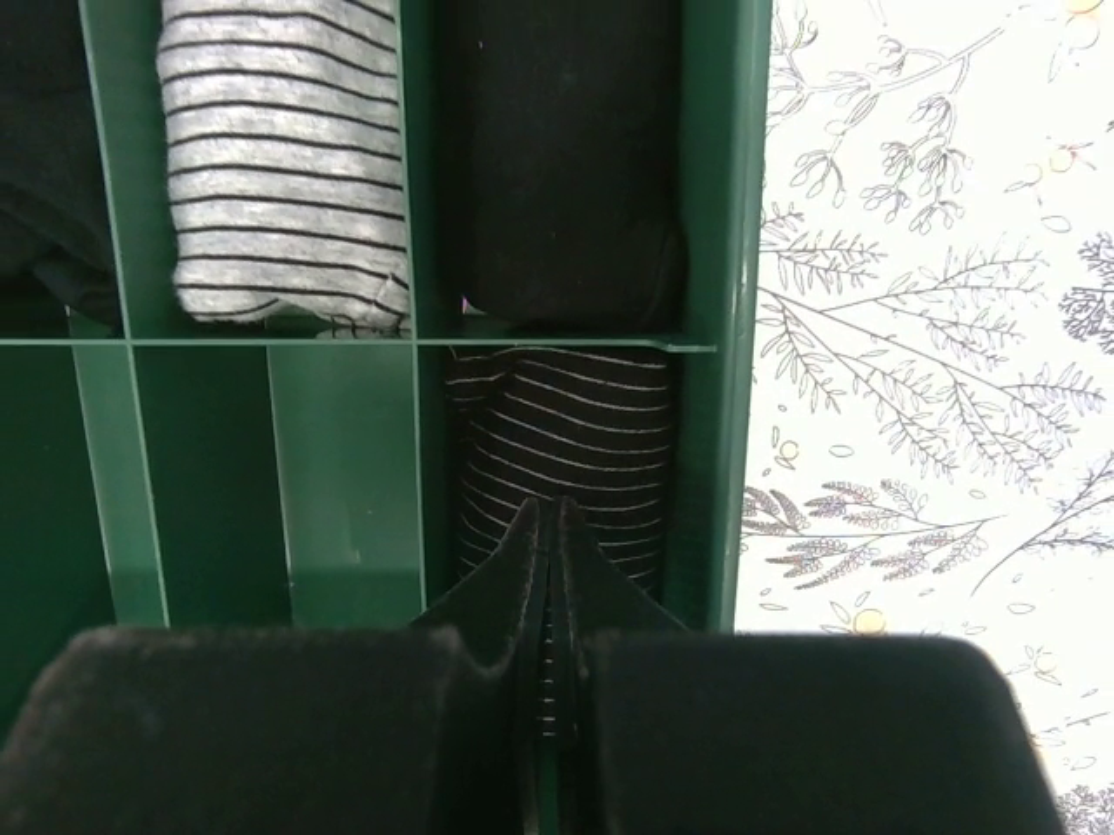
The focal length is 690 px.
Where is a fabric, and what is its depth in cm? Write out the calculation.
Position in the image: (559, 94)
Opposite edges: (439, 167), (676, 162)
Apparent size = sqrt((676 - 439)**2 + (167 - 162)**2) = 237 px
Physical size ~ 5.3 cm
Depth = focal length * physical size / apparent size = 690 * 5.3 / 237 = 15.4 cm
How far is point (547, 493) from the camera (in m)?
0.152
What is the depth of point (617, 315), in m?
0.145
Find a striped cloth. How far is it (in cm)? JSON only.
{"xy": [281, 87], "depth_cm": 13.4}
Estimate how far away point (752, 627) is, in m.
0.228
